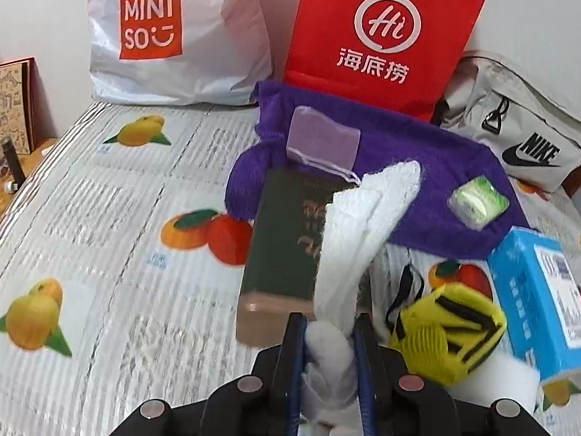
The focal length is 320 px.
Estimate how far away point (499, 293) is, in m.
0.302
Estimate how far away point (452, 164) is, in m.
0.438
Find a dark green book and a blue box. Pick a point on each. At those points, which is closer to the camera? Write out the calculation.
Dark green book: at (281, 245), depth ≈ 19.4 cm
Blue box: at (546, 297), depth ≈ 24.2 cm
Depths: 19.4 < 24.2
Answer: dark green book
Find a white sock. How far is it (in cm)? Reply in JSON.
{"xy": [359, 240], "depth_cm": 12.8}
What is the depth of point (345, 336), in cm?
11.6
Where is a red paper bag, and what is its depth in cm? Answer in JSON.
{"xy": [385, 17], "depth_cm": 32.1}
